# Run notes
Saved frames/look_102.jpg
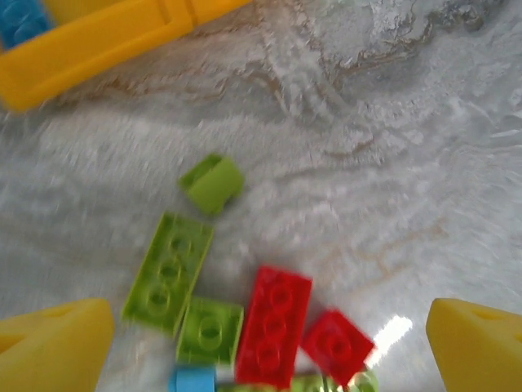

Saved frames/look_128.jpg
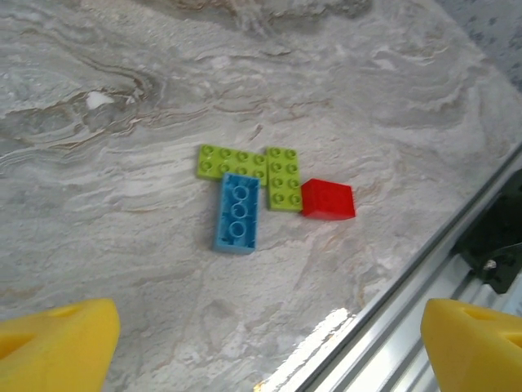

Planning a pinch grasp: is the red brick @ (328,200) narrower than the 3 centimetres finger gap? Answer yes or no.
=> no
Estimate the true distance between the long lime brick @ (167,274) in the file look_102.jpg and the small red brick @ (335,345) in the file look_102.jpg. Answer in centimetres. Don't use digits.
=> eleven centimetres
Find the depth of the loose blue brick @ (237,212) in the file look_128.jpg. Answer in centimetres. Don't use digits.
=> twenty-seven centimetres
